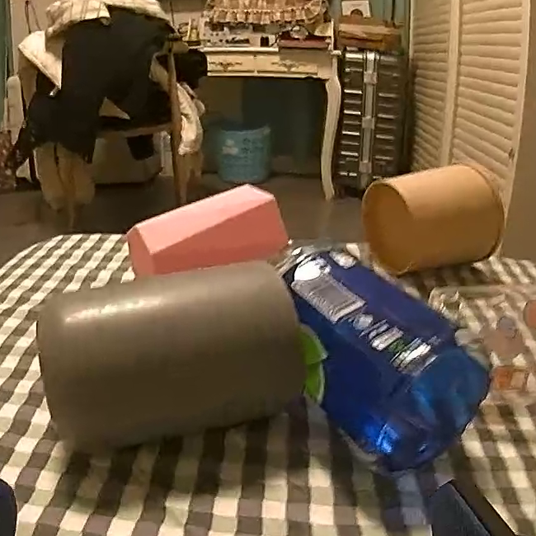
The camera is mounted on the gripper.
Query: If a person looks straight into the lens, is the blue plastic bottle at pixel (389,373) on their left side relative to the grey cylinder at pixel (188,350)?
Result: Yes
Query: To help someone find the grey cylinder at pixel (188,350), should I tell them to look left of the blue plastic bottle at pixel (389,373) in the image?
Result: Yes
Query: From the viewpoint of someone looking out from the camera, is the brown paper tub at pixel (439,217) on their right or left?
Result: Right
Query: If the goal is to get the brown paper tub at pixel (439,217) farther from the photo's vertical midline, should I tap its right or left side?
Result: Left
